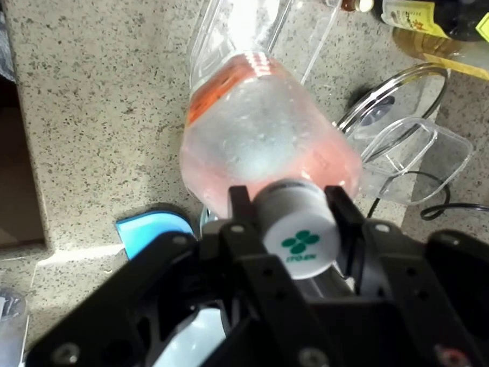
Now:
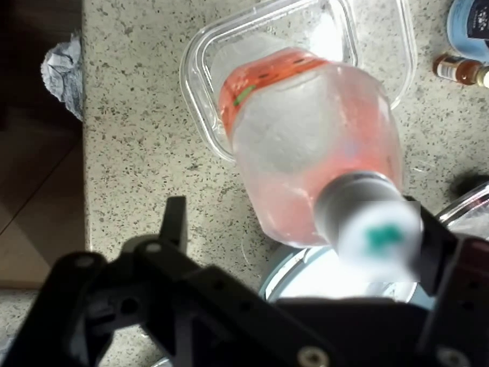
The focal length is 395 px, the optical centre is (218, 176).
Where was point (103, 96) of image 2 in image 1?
[32, 52]
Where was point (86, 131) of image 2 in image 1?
[21, 87]
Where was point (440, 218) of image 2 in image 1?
[340, 128]
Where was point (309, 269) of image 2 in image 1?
hidden
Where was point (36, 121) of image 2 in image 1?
out of view
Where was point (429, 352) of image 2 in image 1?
on the gripper
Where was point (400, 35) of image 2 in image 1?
out of view
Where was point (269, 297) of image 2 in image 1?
[212, 215]
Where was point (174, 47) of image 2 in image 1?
out of view
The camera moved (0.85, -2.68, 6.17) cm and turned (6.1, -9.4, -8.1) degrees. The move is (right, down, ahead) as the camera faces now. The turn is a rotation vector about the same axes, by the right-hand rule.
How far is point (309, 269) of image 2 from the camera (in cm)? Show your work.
Same point in image 1: hidden, so can't triangulate
Depth ≈ 46.3 cm
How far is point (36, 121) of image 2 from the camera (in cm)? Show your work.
Same point in image 1: out of view, so can't triangulate
Depth ≈ 125.4 cm
